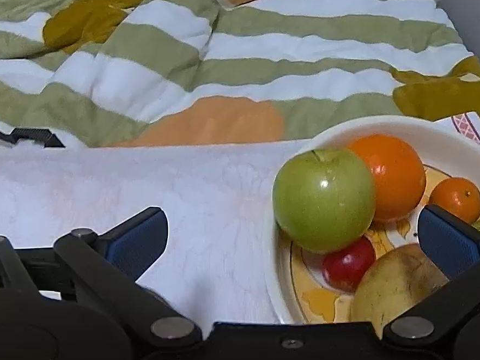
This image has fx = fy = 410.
The white bowl at pixel (446, 151): which way does the green apple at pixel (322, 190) have to move to get there, right or left?
right
Is the white bowl at pixel (446, 151) supposed to come closer to the camera or go farther from the camera to get to the green apple?
closer
Is the green apple over 2.5 cm across? Yes or no?
Yes.
